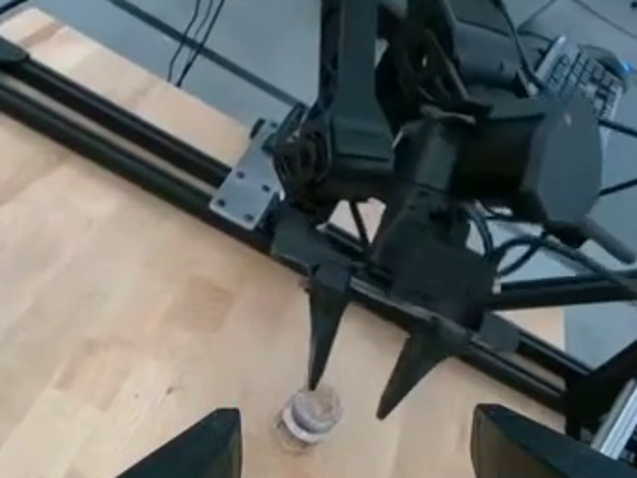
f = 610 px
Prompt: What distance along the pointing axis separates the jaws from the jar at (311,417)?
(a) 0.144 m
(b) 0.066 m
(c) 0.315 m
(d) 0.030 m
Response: c

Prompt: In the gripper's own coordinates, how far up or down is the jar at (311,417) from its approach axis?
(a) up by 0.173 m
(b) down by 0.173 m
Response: b

